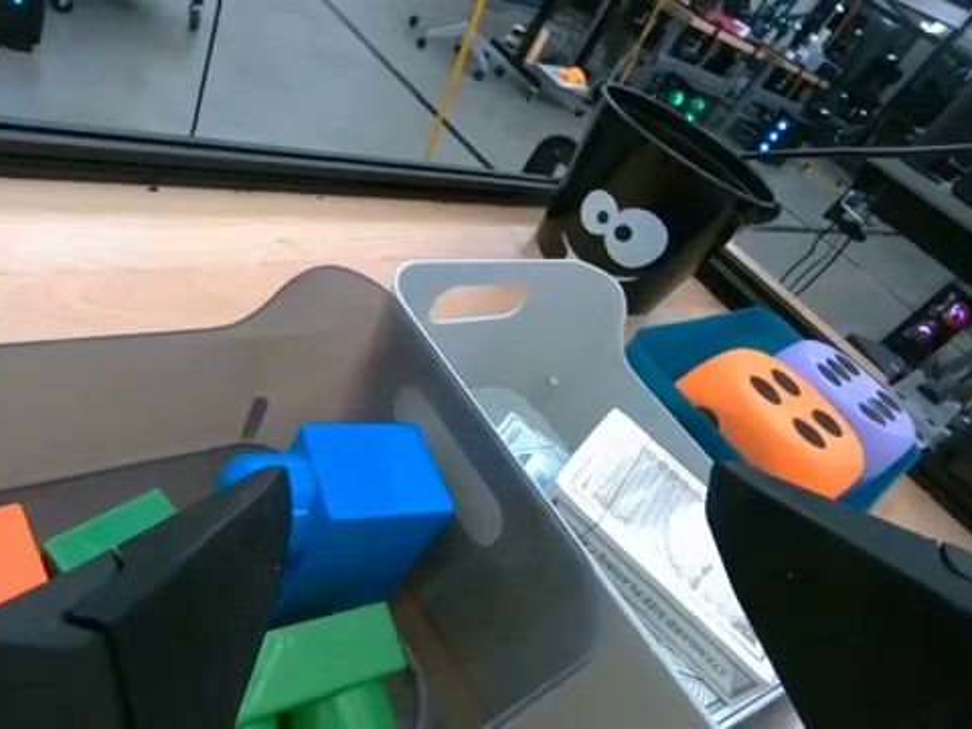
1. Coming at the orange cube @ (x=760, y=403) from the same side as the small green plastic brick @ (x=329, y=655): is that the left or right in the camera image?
Left.
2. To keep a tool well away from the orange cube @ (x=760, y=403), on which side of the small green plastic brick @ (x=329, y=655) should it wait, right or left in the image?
Left.
